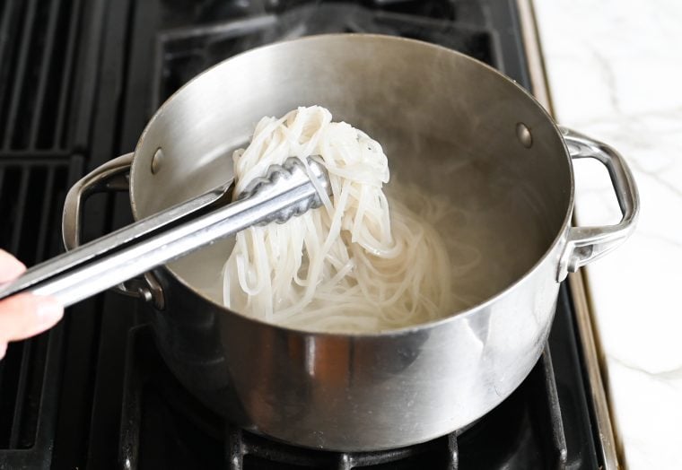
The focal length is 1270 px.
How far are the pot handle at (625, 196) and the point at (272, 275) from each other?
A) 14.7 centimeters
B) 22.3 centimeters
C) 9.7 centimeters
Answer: B)
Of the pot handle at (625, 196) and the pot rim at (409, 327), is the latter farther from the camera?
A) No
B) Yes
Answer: A)
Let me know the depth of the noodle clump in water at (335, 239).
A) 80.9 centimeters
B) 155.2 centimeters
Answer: A)
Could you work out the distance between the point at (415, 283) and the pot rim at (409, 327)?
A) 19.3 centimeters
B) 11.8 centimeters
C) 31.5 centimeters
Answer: A)
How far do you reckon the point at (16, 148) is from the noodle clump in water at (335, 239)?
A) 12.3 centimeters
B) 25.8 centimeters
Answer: B)
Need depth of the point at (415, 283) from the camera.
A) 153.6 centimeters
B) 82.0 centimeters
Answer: B)
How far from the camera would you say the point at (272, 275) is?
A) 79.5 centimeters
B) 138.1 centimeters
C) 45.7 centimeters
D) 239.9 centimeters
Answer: A)
